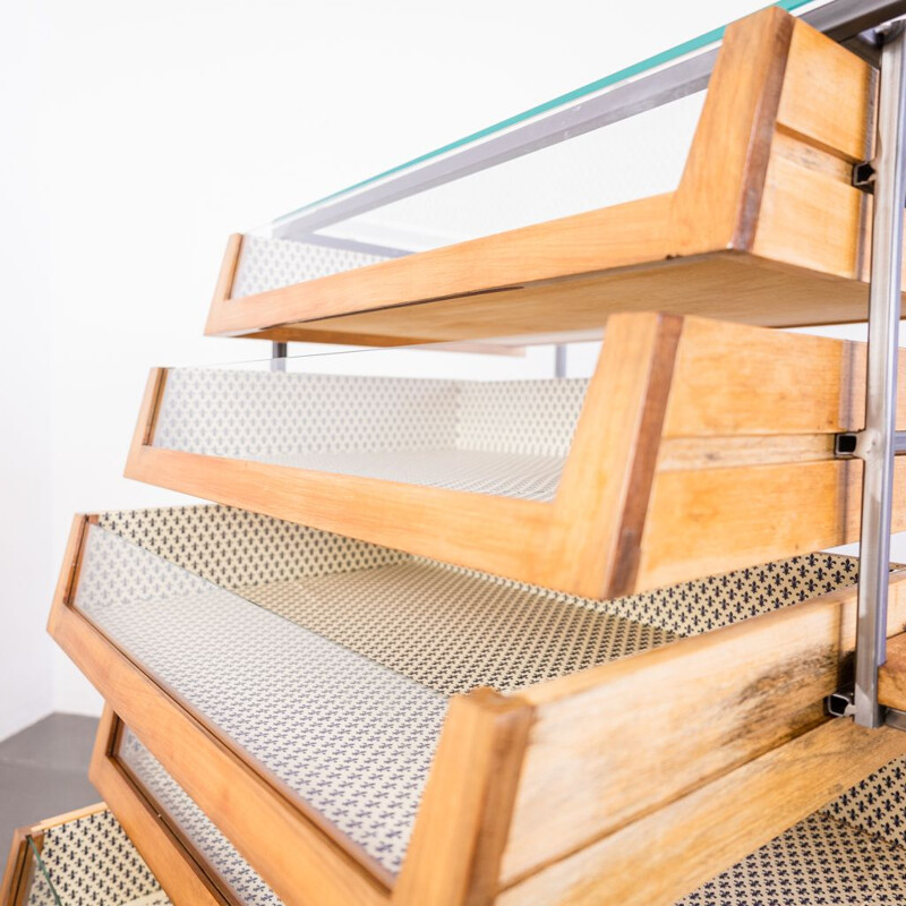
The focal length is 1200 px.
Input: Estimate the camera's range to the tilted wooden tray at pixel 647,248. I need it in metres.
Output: About 0.933m from the camera.
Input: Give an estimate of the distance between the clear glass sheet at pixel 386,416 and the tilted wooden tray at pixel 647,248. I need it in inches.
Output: Straight line: 30.3in.
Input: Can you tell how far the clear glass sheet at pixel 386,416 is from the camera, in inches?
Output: 65.2in, roughly.
